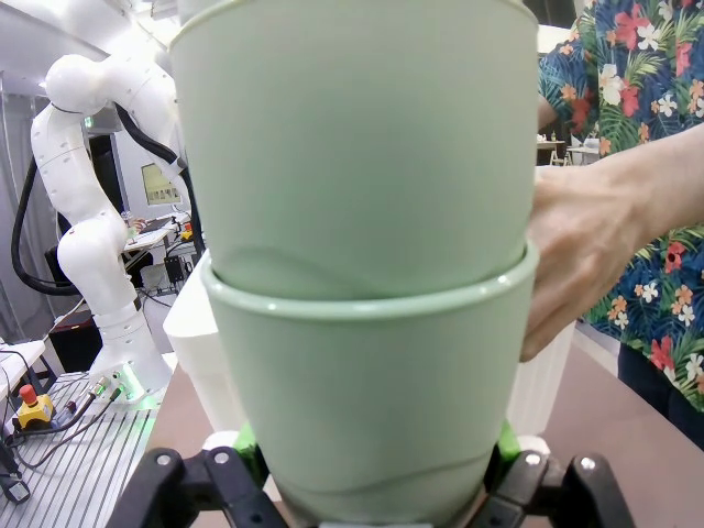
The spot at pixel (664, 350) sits 43.2 cm from the camera.
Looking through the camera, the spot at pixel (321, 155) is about 5.6 cm away.
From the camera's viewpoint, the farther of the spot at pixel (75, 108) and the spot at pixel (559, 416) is the spot at pixel (75, 108).
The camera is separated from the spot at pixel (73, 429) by 66.9 cm.
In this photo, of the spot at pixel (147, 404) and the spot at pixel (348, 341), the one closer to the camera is the spot at pixel (348, 341).
